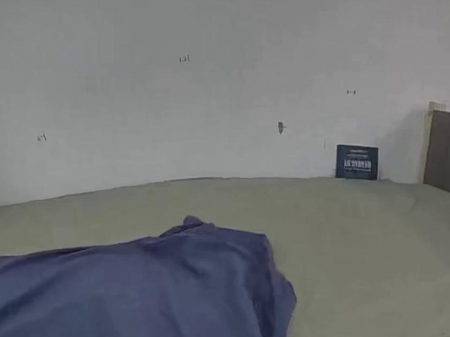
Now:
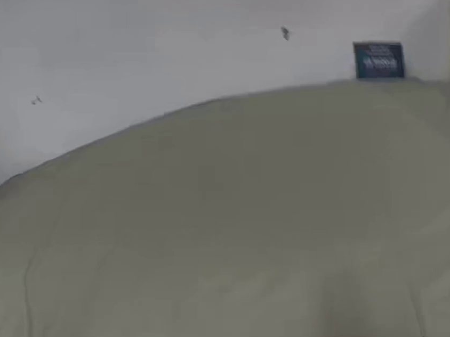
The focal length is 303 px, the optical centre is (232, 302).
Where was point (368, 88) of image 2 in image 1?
[346, 183]
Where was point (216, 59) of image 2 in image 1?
[215, 140]
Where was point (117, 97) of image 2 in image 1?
[116, 155]
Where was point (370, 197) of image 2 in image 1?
[353, 268]
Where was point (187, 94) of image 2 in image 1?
[182, 167]
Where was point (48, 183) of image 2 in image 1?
[35, 218]
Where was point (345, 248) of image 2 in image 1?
[334, 305]
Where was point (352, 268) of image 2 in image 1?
[342, 320]
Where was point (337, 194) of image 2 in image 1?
[324, 263]
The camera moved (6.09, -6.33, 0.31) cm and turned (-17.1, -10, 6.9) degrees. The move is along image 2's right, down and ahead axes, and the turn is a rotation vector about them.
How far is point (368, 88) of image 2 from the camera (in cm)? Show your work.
In image 1: (346, 183)
Lens distortion: too large to triangulate
Depth: about 68.8 cm
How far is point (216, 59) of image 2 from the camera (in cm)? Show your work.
In image 1: (215, 140)
Lens distortion: too large to triangulate
Depth: about 81.1 cm
